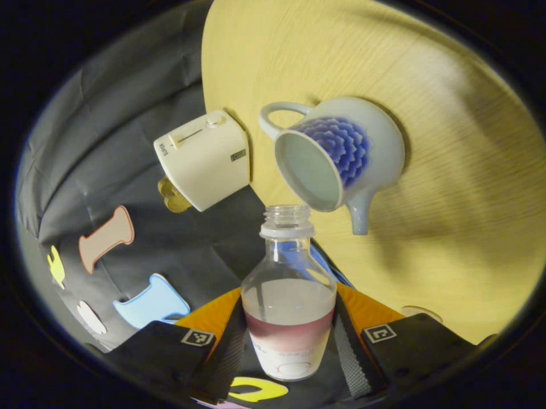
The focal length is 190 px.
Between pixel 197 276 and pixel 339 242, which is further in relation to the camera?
pixel 197 276

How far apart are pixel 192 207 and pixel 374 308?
465 mm

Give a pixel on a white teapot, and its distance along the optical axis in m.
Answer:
(339, 159), 0.088 m

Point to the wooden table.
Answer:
(459, 216)

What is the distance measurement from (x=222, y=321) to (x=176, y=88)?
0.656 meters

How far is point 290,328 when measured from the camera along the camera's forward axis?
0.082 meters

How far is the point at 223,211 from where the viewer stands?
0.460 metres

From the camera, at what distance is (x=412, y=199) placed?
0.117 m

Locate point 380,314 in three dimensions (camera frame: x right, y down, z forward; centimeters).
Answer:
(6.2, 7.4, 7.4)

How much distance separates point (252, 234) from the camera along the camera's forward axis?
1.484ft

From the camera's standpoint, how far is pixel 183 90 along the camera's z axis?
416 mm

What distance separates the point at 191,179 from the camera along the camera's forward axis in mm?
273

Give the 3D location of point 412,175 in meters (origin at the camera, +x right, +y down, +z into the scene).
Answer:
(0.104, -0.025, 0.106)

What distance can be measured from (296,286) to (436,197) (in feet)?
0.409

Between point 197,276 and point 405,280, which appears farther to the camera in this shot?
point 197,276

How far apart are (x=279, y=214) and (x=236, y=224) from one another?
1.202 feet

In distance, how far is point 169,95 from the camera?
40.0cm

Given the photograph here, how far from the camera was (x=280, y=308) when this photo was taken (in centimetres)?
8.5

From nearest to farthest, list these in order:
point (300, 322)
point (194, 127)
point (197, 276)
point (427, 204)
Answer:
point (300, 322) → point (427, 204) → point (194, 127) → point (197, 276)
